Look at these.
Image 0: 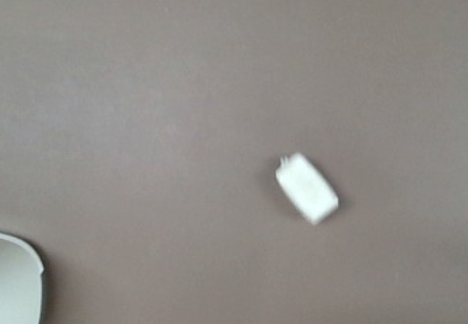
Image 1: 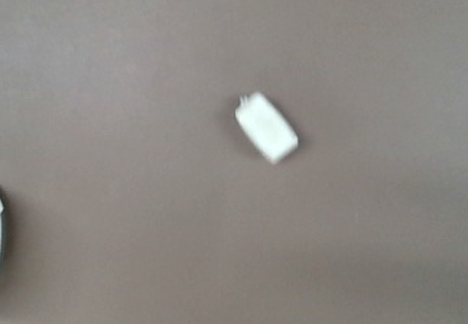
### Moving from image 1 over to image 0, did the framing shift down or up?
Up.

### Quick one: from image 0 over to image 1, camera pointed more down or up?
Down.

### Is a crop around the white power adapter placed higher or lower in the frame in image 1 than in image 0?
Higher.

